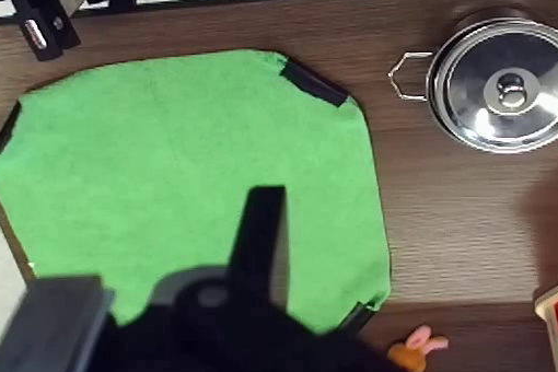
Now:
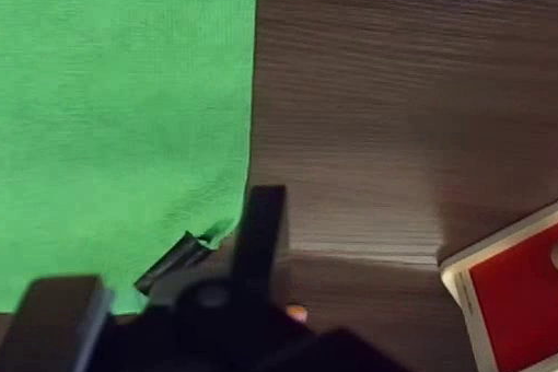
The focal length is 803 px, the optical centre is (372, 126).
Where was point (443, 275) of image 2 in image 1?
[537, 308]
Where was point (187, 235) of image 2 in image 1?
[358, 303]
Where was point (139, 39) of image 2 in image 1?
[307, 195]
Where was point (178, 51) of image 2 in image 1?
[332, 198]
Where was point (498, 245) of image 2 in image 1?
out of view
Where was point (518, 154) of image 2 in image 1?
out of view
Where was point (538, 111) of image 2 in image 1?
out of view
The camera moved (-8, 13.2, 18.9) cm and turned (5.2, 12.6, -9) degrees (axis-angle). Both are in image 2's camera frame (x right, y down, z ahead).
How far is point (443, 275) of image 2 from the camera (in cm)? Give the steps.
Match in image 1: (537, 308)
Lens distortion: small
Without the rotation = (537, 308) rotated by (-5.2, -12.6, 9) degrees = (324, 393)
Parallax in x = 324 - 443 = -119 px
Pixels from centre = 324 - 372 = -48 px
Depth = (focal length * move right - pixels from centre * move ahead) / parallax = (803 * (-8) - (-48) * 18.9) / (-119) = (-6424 - (-907.2)) / (-119) = -5516.8 / (-119) = 46.4 cm
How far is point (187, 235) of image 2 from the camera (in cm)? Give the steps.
Match in image 1: (358, 303)
Lens distortion: small
Without the rotation = (358, 303) rotated by (-5.2, -12.6, 9) degrees = (140, 369)
Parallax in y = 369 - 235 = 134 px
Pixels from centre = 369 - 126 = 243 px
Depth = (focal length * move down - pixels from centre * move ahead) / parallax = (803 * 13.2 - 243 * 18.9) / 134 = (10599.6 - 4592.7) / 134 = 6006.9 / 134 = 44.8 cm
